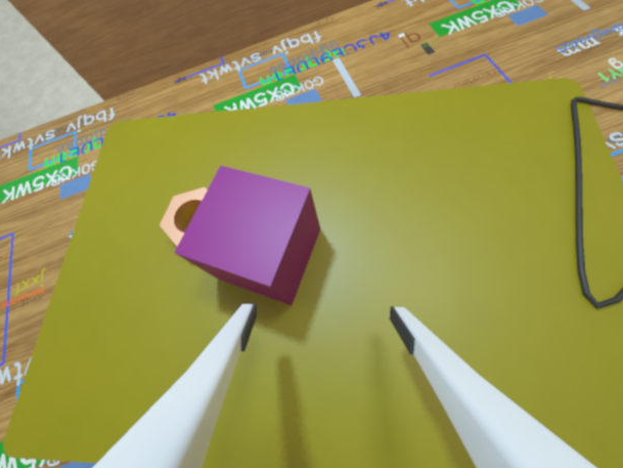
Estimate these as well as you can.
Question: What's the z-distance of the cube at (253, 232) from the camera?
Answer: 15.5 cm

Question: How far is the spot at (517, 201) from where the picture was taken?
Answer: 20.1 cm

Question: From this vantage point, how far off is the spot at (55, 249)?
Answer: 23.3 cm

Question: How far does the camera sit from the spot at (461, 8)?
Answer: 27.4 cm

Question: Which is nearest the camera out of the spot at (466, 358) and the spot at (601, 120)?
Answer: The spot at (466, 358)

Question: Depth to the spot at (321, 179), please.
Answer: 22.5 cm

Question: Estimate the distance between the camera and the spot at (517, 206).
Answer: 19.9 cm

